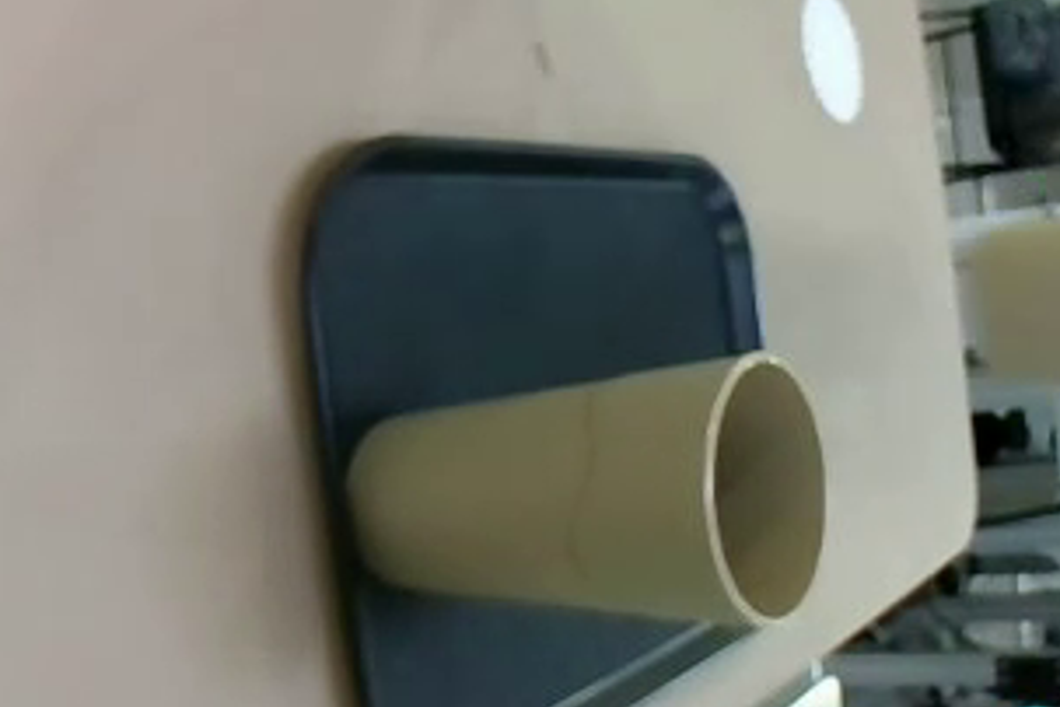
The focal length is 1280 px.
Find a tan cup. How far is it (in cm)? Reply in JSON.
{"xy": [659, 495], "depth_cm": 36.5}
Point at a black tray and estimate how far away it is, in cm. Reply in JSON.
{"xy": [470, 267], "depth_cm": 52.6}
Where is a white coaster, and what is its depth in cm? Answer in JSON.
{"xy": [830, 33], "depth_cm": 89.1}
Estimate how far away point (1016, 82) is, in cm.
288.7
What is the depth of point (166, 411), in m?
0.389
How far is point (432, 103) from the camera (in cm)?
51.6
